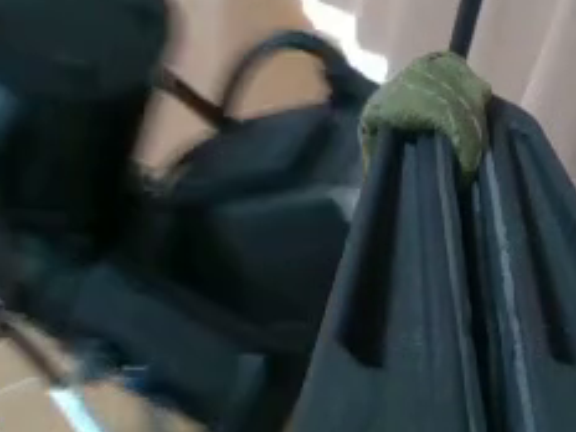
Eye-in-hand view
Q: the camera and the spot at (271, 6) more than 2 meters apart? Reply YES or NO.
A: NO
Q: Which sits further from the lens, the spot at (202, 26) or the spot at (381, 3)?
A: The spot at (202, 26), by depth.
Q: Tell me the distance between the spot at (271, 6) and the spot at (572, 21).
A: Around 0.73 meters.
